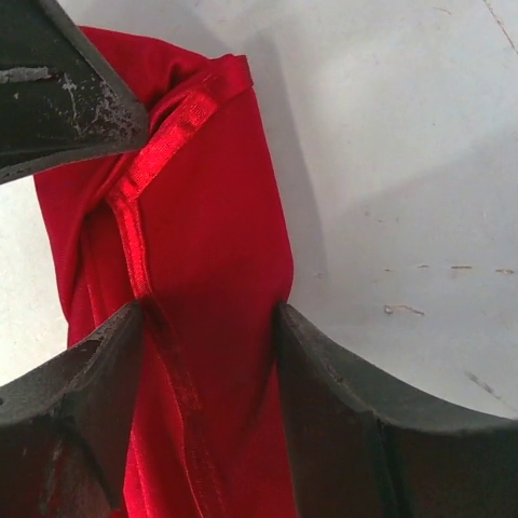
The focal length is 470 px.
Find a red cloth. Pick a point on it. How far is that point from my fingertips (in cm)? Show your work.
Where the fingertips would meet: at (207, 312), depth ~ 14.9 cm
Red cloth: at (165, 218), depth ~ 14.3 cm
Ahead = object depth - fingertip depth = 14.3 - 14.9 = -0.6 cm
Right of the fingertips ~ -1.3 cm
Down from the fingertips ~ -2.9 cm
Distance = sqrt(ahead**2 + right**2 + down**2) = sqrt((-0.6)**2 + (-1.3)**2 + (-2.9)**2) = 3.2 cm
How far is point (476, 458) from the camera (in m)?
0.044
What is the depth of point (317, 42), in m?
0.140
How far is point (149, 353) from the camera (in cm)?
14.9
